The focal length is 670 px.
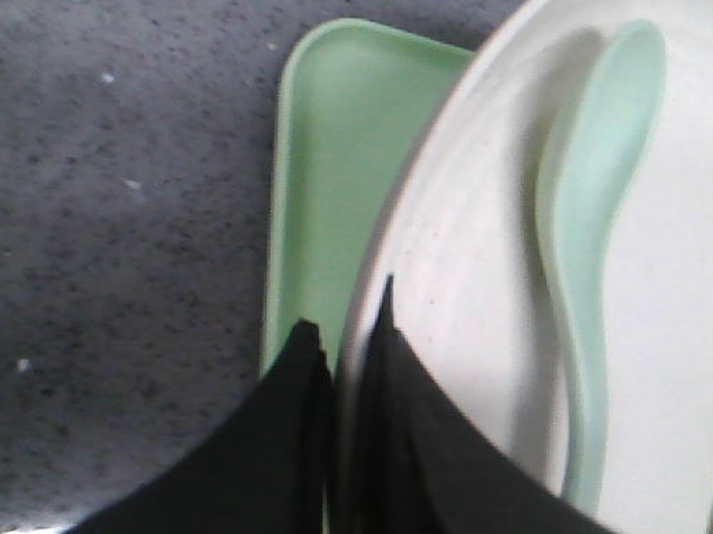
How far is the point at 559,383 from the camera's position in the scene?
171 millimetres

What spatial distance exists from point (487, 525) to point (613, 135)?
0.12m

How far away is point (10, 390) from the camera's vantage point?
0.19 meters

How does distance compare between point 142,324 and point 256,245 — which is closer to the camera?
point 142,324

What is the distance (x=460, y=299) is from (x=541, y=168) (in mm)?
38

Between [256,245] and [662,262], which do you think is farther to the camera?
[256,245]

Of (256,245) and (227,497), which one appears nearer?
(227,497)

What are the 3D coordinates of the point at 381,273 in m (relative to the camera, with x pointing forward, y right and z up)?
(0.112, 0.004, -0.001)

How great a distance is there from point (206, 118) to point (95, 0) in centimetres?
5.1

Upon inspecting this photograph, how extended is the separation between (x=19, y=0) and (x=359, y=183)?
128 mm

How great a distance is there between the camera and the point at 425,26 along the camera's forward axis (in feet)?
0.94

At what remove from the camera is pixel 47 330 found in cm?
20.0

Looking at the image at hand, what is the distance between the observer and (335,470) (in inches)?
4.22

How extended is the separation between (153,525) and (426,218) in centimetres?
9.4

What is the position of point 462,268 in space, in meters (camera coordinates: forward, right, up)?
(0.153, 0.024, 0.000)

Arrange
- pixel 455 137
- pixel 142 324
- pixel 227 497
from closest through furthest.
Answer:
pixel 227 497
pixel 455 137
pixel 142 324

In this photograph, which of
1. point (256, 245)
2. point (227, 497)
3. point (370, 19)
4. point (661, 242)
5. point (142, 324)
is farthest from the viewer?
point (370, 19)

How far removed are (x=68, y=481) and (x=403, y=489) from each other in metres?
0.16

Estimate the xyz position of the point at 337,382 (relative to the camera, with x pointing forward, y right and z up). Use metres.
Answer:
(0.111, -0.003, -0.019)

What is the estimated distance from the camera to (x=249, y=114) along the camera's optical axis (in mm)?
239

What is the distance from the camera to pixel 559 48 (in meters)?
0.16

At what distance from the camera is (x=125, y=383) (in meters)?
0.21

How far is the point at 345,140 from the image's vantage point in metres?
0.26
